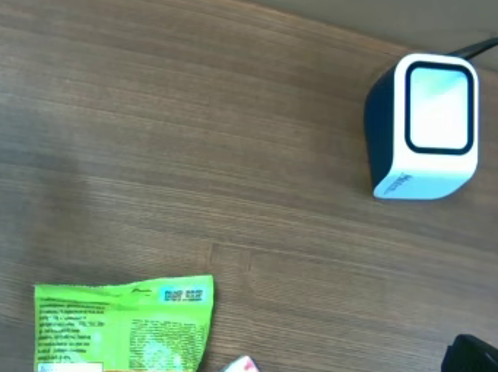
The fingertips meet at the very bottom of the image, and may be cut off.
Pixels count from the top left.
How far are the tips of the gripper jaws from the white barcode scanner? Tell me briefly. My estimate: 403 mm.
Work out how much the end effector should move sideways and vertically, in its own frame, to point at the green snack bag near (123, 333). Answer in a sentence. The alignment correction needed for the green snack bag near (123, 333) in the gripper's frame is 64 mm left and 182 mm down.
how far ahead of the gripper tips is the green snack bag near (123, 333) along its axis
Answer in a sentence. That'd be 208 mm.
